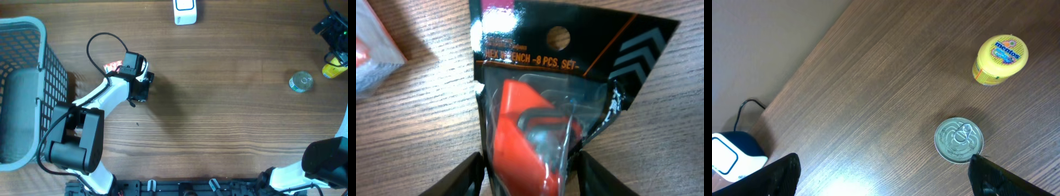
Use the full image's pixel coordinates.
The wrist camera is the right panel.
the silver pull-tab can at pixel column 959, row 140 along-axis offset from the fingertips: 16.5 centimetres
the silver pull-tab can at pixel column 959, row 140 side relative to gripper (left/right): right
